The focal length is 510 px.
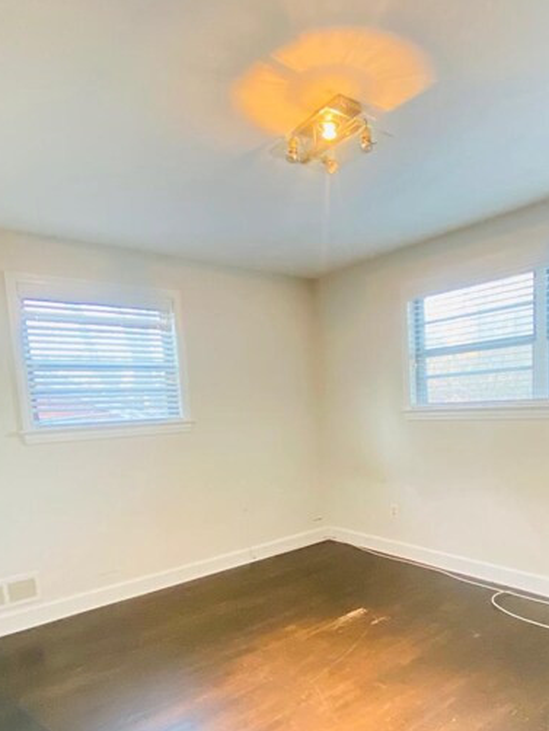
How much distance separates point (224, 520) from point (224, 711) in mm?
2129

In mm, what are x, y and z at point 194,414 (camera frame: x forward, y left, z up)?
(4115, 612, -430)

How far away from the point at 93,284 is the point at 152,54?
2068 mm

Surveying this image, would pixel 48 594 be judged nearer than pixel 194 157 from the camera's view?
No

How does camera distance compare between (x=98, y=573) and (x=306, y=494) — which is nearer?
(x=98, y=573)

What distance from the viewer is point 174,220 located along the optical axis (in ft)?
11.1

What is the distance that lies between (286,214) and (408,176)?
795 mm

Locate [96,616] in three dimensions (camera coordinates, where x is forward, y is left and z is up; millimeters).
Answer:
(3286, 1186, -1700)

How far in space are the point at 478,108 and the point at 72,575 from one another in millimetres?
3517

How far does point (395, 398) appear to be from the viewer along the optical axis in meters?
4.15

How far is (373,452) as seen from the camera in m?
4.33

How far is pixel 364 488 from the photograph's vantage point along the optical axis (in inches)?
173

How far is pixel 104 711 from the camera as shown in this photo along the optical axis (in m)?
2.17

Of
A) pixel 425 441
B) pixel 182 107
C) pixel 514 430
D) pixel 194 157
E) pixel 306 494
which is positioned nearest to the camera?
pixel 182 107

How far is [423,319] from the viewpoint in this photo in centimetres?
401

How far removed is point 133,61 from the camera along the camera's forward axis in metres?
1.98

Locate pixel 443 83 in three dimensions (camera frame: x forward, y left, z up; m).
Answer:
(2.06, -0.64, 1.00)

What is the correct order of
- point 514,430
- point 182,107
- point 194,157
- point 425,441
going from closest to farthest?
point 182,107 < point 194,157 < point 514,430 < point 425,441

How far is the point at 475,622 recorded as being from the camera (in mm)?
2679

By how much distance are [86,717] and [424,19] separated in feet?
9.73

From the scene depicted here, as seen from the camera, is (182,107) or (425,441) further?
(425,441)

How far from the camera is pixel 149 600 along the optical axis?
3502 mm

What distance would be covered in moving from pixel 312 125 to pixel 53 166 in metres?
1.24
